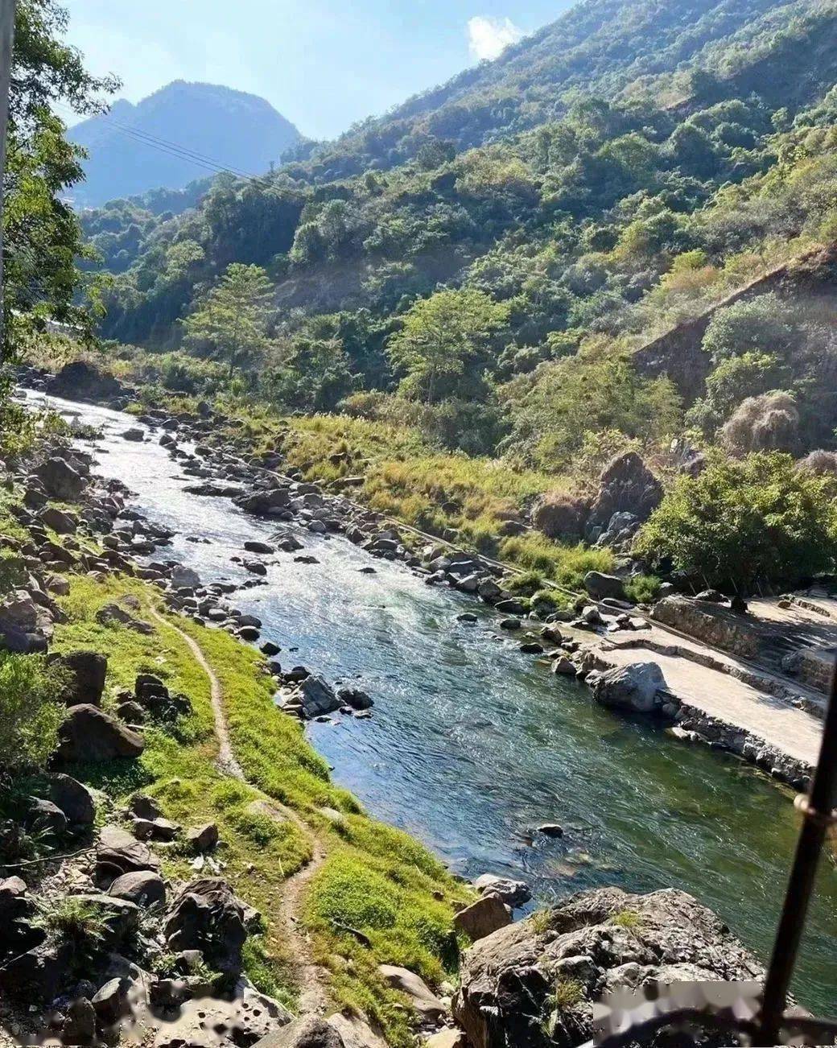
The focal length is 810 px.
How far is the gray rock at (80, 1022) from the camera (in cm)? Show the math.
Edge pixels: (82, 997), (82, 1047)
Physical size: about 34.9 cm
Size in pixels = 1047 - 997 = 50 px
Distance from the camera = focal length * physical size / size in pixels = 810 * 34.9 / 50 = 565.4 cm
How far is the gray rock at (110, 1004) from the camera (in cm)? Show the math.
Edge pixels: (111, 979), (111, 1025)
Physical size: about 33.9 cm
Size in pixels = 1025 - 979 = 46 px
Distance from the camera = focal length * physical size / size in pixels = 810 * 33.9 / 46 = 596.9 cm
